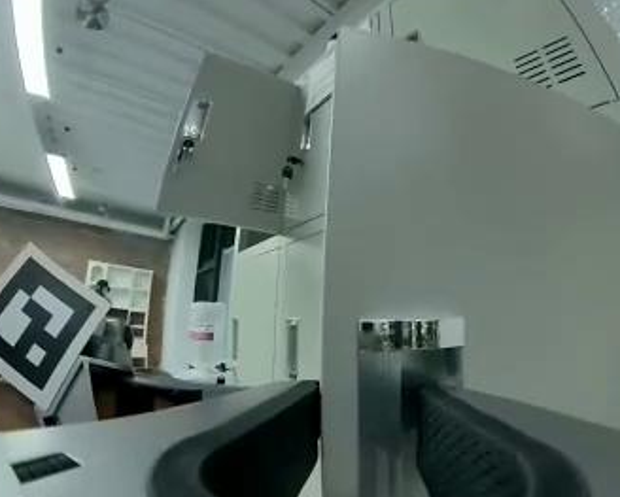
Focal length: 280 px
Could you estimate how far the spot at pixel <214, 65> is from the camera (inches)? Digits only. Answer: 24.8
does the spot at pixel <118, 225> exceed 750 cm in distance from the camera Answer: No.
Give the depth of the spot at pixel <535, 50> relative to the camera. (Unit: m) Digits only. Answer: 0.217
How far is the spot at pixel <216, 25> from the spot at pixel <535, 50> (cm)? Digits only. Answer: 210.3
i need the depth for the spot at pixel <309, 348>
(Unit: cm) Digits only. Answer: 46.4
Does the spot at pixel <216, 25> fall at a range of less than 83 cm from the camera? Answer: No.
